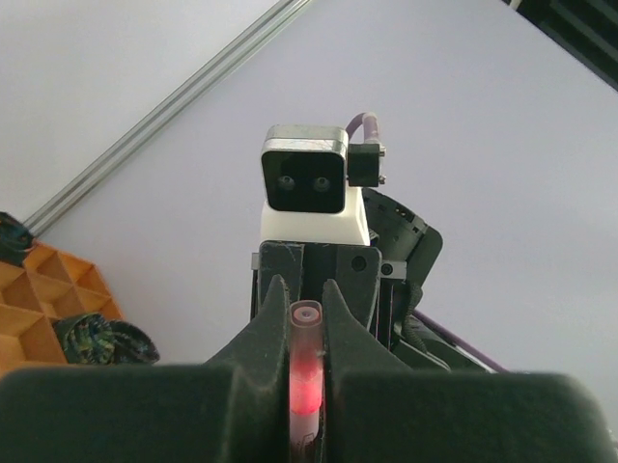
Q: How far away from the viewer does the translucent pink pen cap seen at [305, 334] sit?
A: 4 in
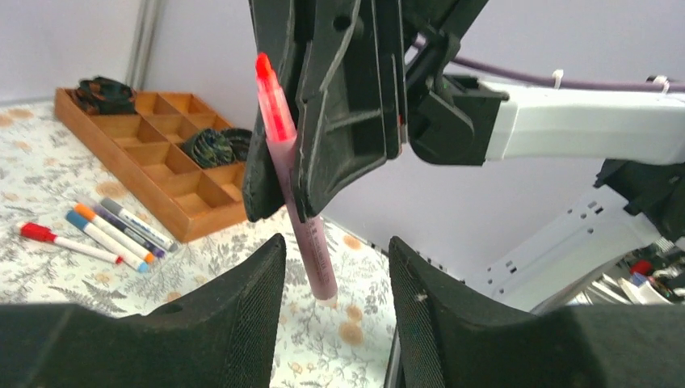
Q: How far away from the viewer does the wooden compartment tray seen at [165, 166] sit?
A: 23 in
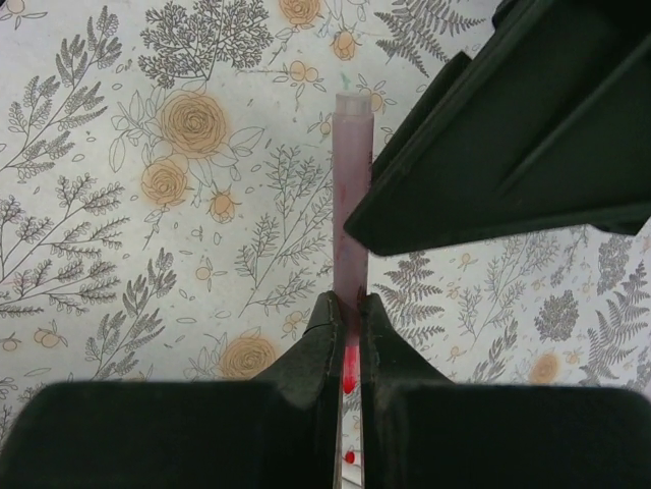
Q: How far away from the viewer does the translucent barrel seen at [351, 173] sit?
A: 5 in
